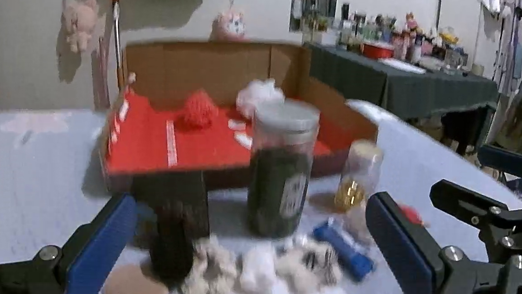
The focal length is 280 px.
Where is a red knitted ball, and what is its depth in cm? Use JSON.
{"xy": [196, 109], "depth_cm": 44.1}
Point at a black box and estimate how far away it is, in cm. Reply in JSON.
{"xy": [172, 199], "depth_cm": 20.7}
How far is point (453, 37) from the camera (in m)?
1.481
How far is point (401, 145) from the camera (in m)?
0.458
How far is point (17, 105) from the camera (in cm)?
113.3
